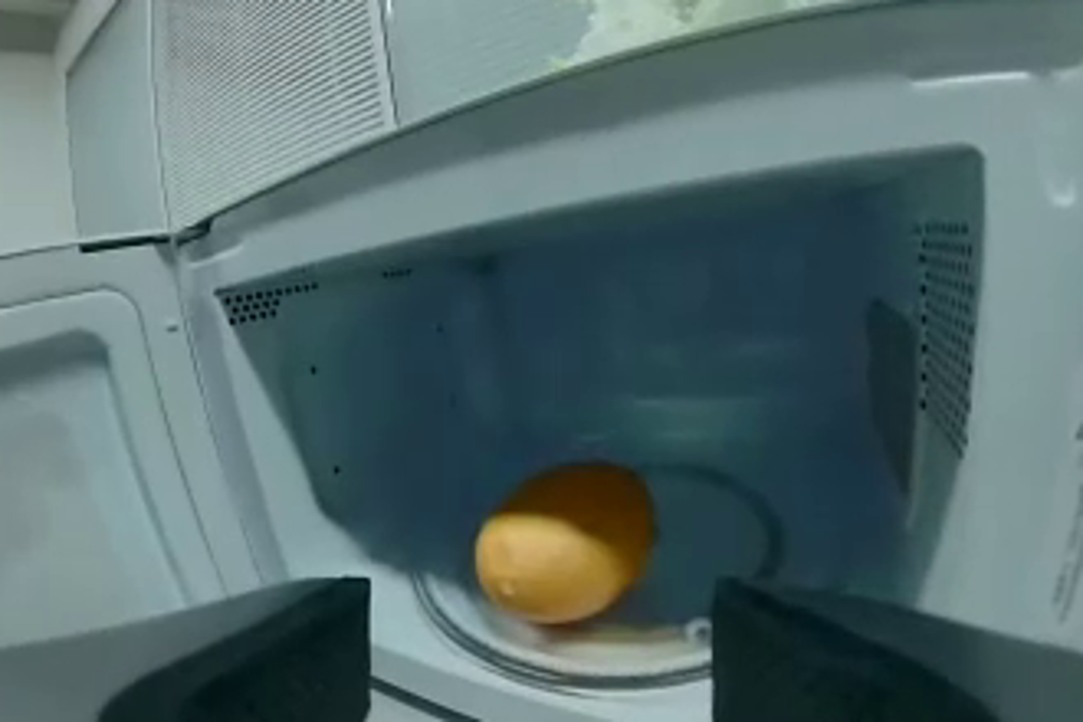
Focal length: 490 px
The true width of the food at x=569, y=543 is 7.9 cm.
